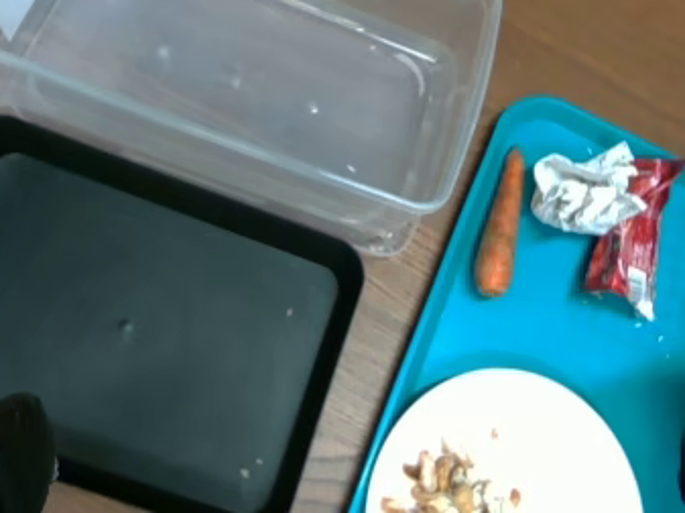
Which side of the carrot do I put my fingers on to slide it closer to the gripper, right or left, in the camera view? right
Would the NumPy slice img[:, img.shape[1] // 2:] include the carrot? yes
Starting from the centre of the picture, which direction leads toward the plate at (505, 416), left or right? right
Trimming one side off the image so that the part of the plate at (505, 416) is cut out, which side goes, the left or right? right
